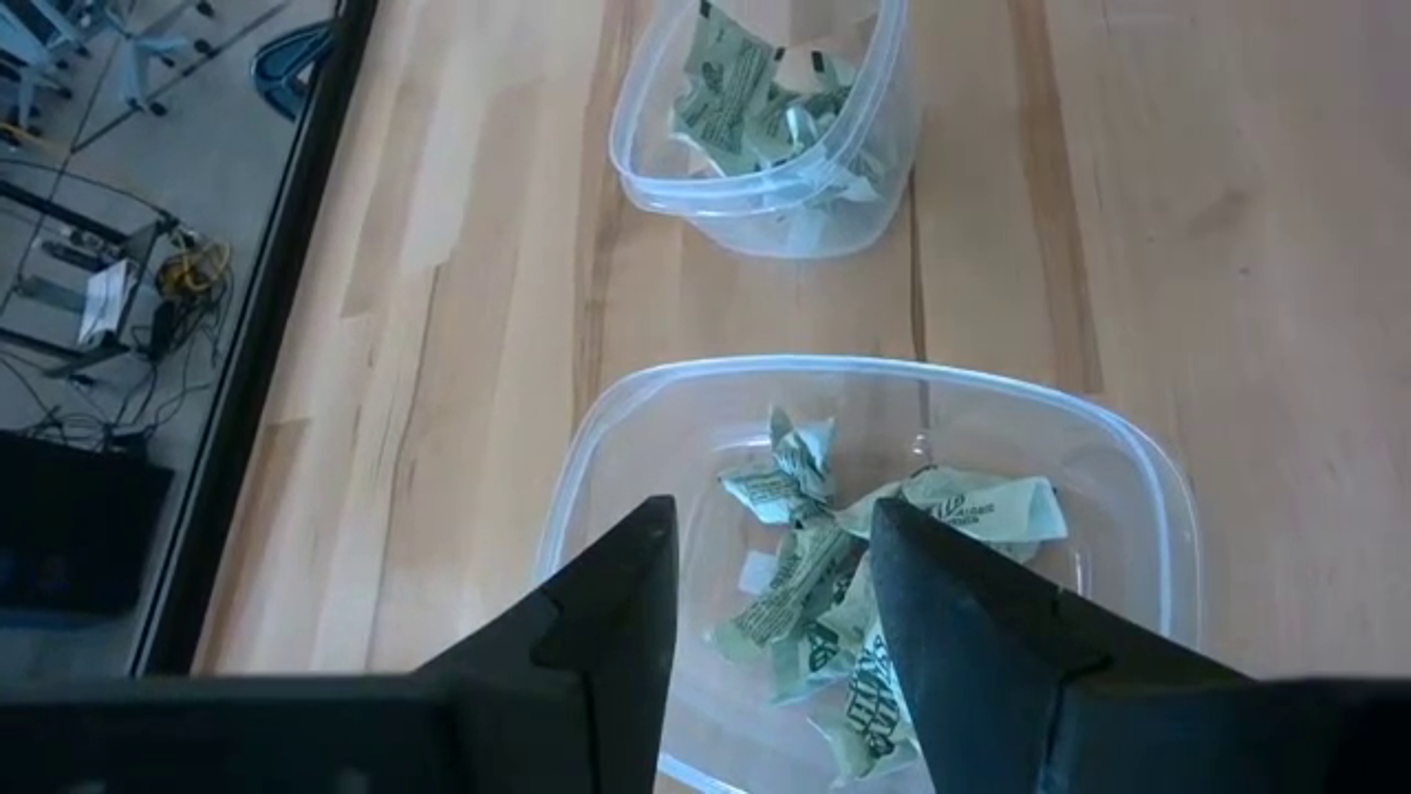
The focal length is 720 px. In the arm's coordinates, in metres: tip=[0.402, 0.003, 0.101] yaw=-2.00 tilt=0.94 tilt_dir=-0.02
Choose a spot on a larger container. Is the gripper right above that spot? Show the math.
Larger container: at (673, 428)
Spot straight below the gripper: (926, 628)
Gap right in the picture ≈ -0.074 m
Gap up in the picture ≈ 0.072 m
Picture right, in the arm's axes = (cos(yaw), sin(yaw)) = (cos(-2.00), sin(-2.00)) = (-0.416, -0.909)
Picture up, in the arm's axes = (-sin(yaw), cos(yaw)) = (0.909, -0.416)
Move = gap right * picture right + gap up * picture up = -0.074 * (-0.416, -0.909) + 0.072 * (0.909, -0.416) = (0.096, 0.037) m
New position = tip + move = (0.402, 0.003) + (0.096, 0.037) = (0.498, 0.040) m
Length of the move = sqrt(0.096^2 + 0.037^2) = 0.103 m
Lined up (within 0.02 m)? 0.103 >= 0.02, so no
